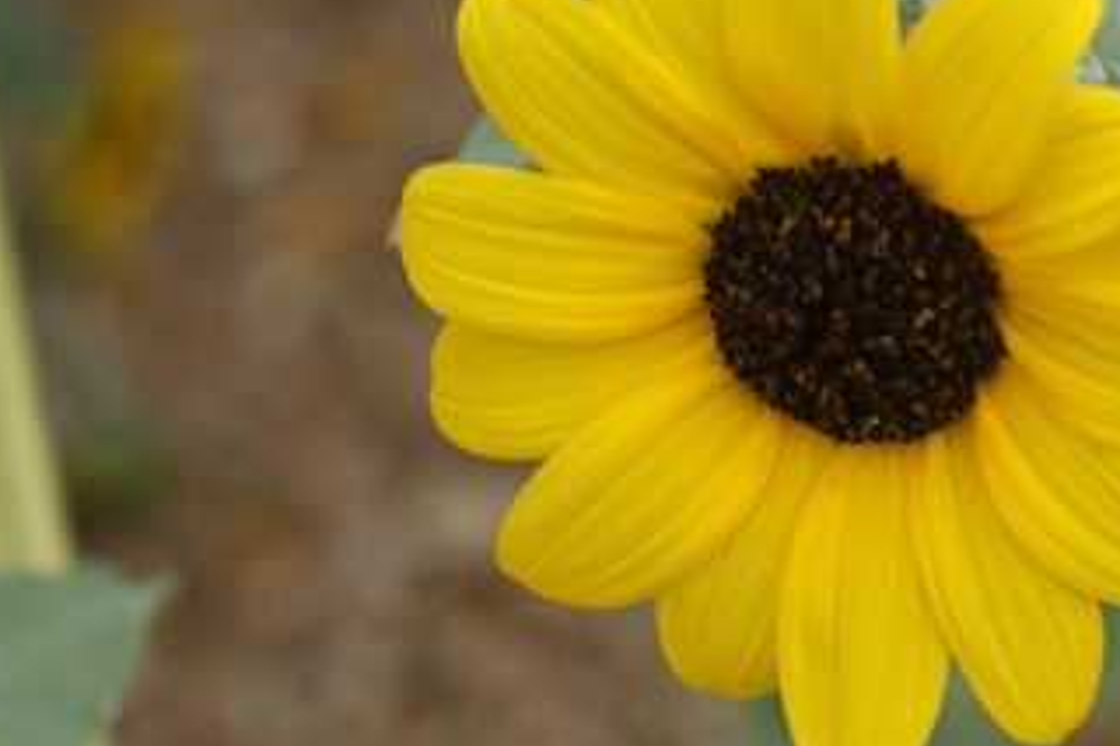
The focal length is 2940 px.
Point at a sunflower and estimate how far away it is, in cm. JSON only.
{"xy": [845, 316], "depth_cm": 20.7}
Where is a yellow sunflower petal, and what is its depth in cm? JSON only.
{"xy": [859, 628], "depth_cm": 21.0}
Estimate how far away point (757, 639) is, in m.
0.215
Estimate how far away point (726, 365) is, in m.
0.215
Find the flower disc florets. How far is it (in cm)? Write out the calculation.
Location: (852, 302)
Opposite edges: (729, 211), (974, 394)
Apparent size = √((974 − 729)² + (394 − 211)²) = 306 px
True size ≈ 2.2 cm
Distance from the camera = focal length × true size ÷ apparent size = 2940 × 2.2 ÷ 306 = 21.1 cm
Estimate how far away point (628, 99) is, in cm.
20.3
